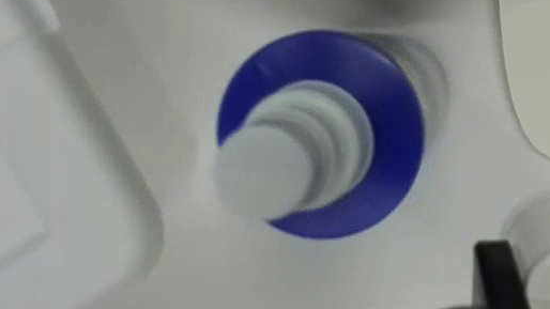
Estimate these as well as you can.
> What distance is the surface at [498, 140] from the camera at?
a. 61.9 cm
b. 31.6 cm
b
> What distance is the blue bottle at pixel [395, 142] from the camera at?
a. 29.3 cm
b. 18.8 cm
b
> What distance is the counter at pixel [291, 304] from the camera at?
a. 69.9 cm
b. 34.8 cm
b
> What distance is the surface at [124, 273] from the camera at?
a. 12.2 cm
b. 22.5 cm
b
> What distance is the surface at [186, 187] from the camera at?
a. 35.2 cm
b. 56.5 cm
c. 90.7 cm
a
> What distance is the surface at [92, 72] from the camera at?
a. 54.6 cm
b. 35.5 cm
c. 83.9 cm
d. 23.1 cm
b
